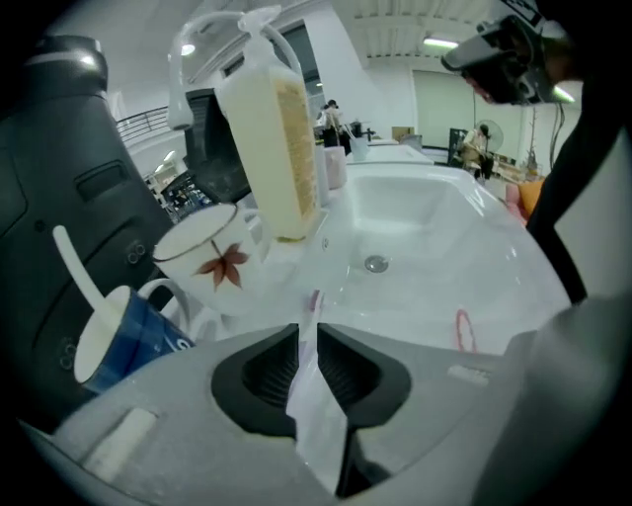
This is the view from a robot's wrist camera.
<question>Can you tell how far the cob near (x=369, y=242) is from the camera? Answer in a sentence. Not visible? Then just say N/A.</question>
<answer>N/A</answer>
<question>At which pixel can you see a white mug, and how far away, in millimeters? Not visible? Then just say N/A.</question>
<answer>(x=212, y=261), 86 mm</answer>
